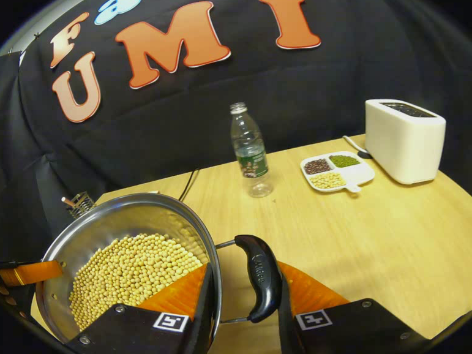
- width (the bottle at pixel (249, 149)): 5.9cm.
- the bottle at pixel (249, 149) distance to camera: 37.0cm.
